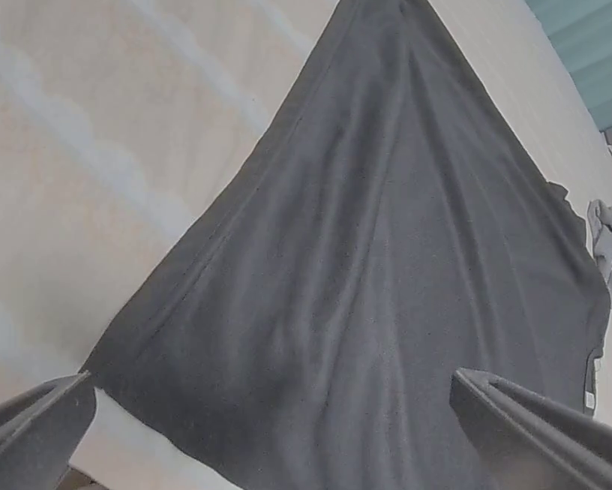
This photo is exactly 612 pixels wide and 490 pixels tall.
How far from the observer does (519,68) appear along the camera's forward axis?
60.6cm

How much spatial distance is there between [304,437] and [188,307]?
0.263ft

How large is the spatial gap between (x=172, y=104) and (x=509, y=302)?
0.315 m

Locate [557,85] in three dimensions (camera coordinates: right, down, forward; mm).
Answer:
(663, -392, 863)

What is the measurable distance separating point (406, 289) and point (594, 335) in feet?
1.534

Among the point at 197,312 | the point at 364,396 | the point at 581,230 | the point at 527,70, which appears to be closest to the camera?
the point at 197,312

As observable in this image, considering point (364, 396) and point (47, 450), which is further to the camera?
point (364, 396)

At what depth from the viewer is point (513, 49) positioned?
63.0 centimetres

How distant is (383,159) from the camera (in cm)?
25.0

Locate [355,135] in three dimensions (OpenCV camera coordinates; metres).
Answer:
(0.032, -0.068, 0.240)

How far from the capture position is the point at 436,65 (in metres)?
0.339

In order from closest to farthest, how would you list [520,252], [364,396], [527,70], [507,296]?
[364,396]
[507,296]
[520,252]
[527,70]

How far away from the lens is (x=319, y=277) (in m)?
0.196

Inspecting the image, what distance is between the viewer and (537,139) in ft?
1.788

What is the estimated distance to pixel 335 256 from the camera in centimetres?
20.6

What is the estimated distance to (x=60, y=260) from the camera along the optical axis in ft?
0.413

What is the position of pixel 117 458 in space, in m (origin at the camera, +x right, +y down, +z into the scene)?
(-0.069, 0.083, 0.131)

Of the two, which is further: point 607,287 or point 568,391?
point 607,287

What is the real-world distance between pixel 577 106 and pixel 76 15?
1.341 metres

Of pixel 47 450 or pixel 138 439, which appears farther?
pixel 138 439

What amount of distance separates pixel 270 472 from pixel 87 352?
92 millimetres

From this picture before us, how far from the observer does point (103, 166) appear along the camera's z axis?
5.53 inches

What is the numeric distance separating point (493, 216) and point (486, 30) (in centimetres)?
38.9
